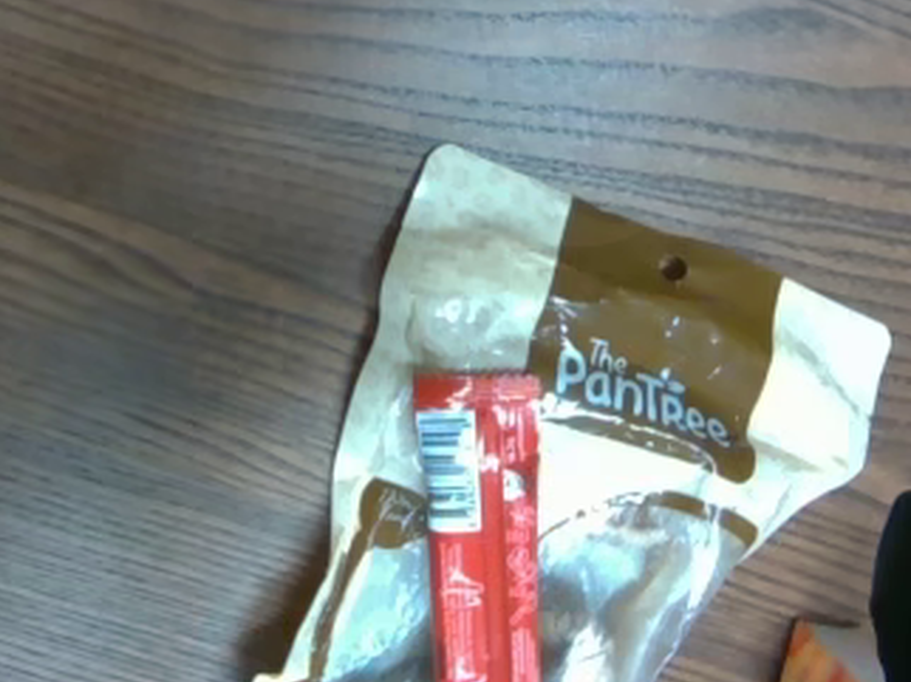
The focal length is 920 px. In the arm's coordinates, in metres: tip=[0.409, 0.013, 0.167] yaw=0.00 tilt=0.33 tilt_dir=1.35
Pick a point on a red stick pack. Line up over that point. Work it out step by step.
Red stick pack: at (476, 408)
Where the gripper would land: (329, 253)
Gap right in the image ~ 0.038 m
Gap up in the image ~ -0.037 m
Image right, in the arm's axes = (cos(yaw), sin(yaw)) = (cos(0.00), sin(0.00)) = (1.000, 0.000)
Image up, in the arm's axes = (-sin(yaw), cos(yaw)) = (0.000, 1.000)
Move = gap right * image right + gap up * image up = 0.038 * (1.000, 0.000) + (-0.037) * (0.000, 1.000) = (0.038, -0.037) m
Target = tip + move = (0.409, 0.013) + (0.038, -0.037) = (0.447, -0.024) m
Distance to move = sqrt(0.038**2 + (-0.037)**2) = 0.053 m
Lined up before the move (within 0.02 m)? 0.053 >= 0.02, so no
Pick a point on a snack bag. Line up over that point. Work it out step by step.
Snack bag: at (703, 366)
Where the gripper would land: (329, 253)
Gap right in the image ~ 0.104 m
Gap up in the image ~ -0.029 m
Image right, in the arm's axes = (cos(yaw), sin(yaw)) = (cos(0.00), sin(0.00)) = (1.000, 0.000)
Image up, in the arm's axes = (-sin(yaw), cos(yaw)) = (0.000, 1.000)
Move = gap right * image right + gap up * image up = 0.104 * (1.000, 0.000) + (-0.029) * (0.000, 1.000) = (0.104, -0.029) m
Target = tip + move = (0.409, 0.013) + (0.104, -0.029) = (0.513, -0.016) m
Distance to move = sqrt(0.104**2 + (-0.029)**2) = 0.108 m
Lined up before the move (within 0.02 m)? 0.108 >= 0.02, so no
